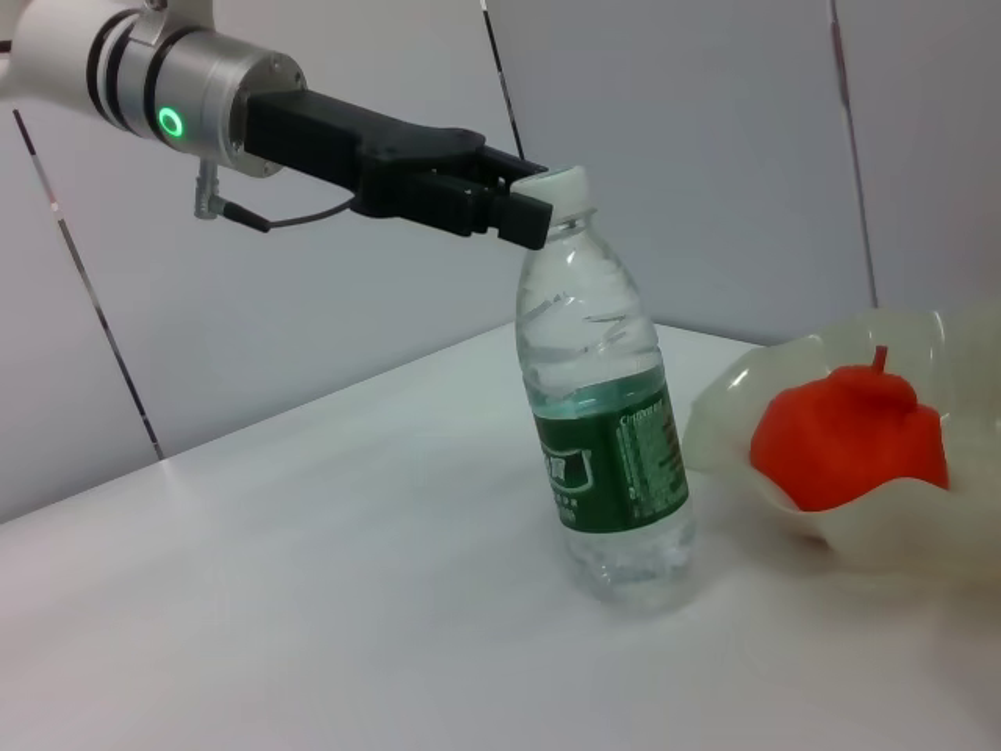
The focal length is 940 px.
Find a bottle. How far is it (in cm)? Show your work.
Pixel: (588, 351)
Edges: (551, 172), (644, 608)
Size in pixels = √((644 - 551)² + (608 - 172)²) = 446 px
True size ≈ 19.9 cm
Depth = focal length × true size / size in pixels = 940 × 19.9 / 446 = 41.9 cm
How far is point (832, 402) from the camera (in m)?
0.43
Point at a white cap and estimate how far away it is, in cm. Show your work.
Pixel: (565, 188)
Edges: (545, 172), (559, 222)
Size in pixels = √((559 - 545)² + (222 - 172)²) = 52 px
True size ≈ 2.1 cm
Depth = focal length × true size / size in pixels = 940 × 2.1 / 52 = 38.0 cm
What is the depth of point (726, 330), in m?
0.74
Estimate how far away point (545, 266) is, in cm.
41.1
